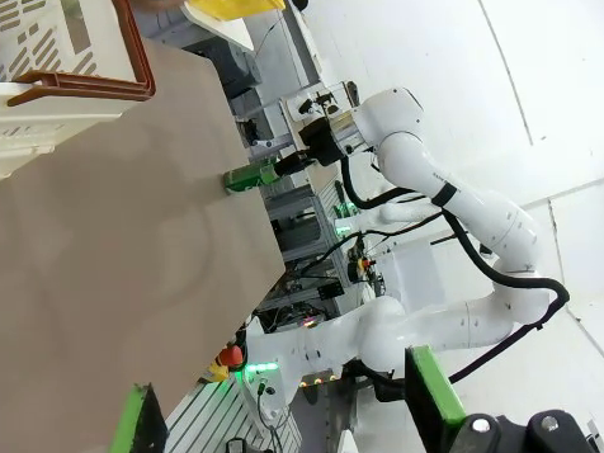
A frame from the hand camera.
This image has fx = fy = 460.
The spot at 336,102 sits 10.5 feet from the camera.
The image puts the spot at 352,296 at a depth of 9.9 feet.
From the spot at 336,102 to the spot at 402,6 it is 6.0 feet.
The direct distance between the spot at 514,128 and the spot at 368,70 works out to 5.2 feet.
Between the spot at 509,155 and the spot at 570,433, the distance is 15.6 feet.
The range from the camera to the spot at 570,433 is 0.3 feet.
